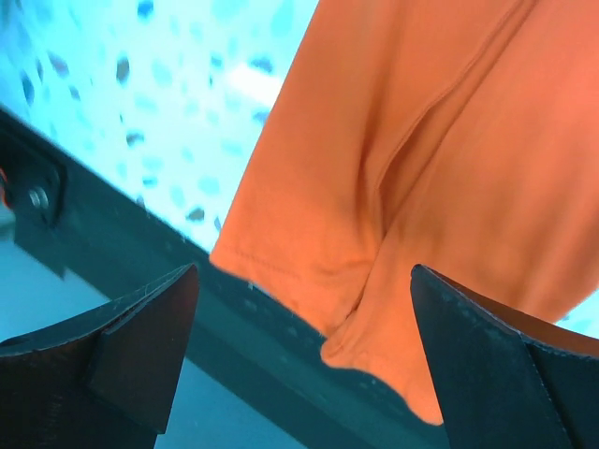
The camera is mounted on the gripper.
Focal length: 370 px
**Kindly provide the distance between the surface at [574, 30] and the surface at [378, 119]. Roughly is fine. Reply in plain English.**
As the crow flies, the surface at [574, 30] to the surface at [378, 119] is 95 mm.

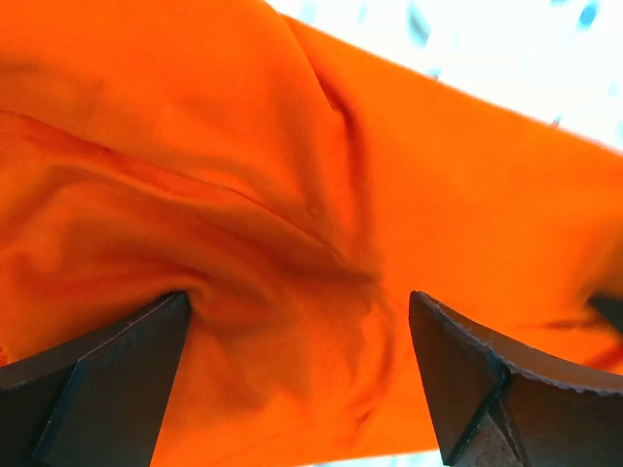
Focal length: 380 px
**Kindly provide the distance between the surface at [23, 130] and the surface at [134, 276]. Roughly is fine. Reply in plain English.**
As the crow flies, the surface at [23, 130] to the surface at [134, 276] is 54 mm.

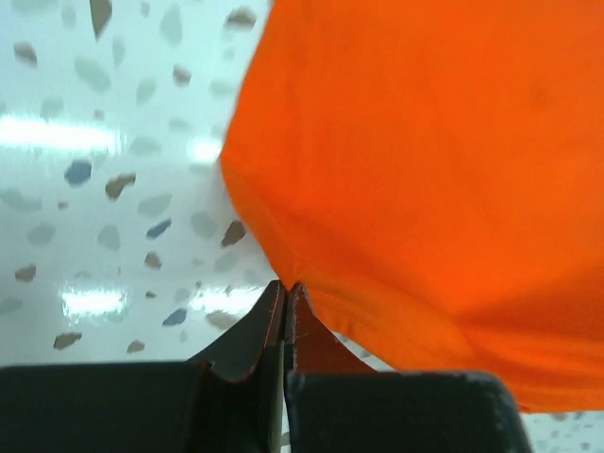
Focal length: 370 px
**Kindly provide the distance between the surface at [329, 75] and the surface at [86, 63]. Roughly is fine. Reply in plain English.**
As the crow flies, the surface at [329, 75] to the surface at [86, 63] is 143 mm.

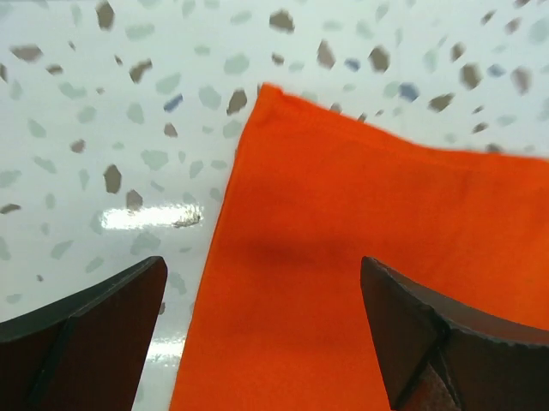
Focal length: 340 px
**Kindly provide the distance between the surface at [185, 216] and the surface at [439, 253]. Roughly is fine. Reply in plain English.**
As the crow flies, the surface at [185, 216] to the surface at [439, 253] is 187 mm.

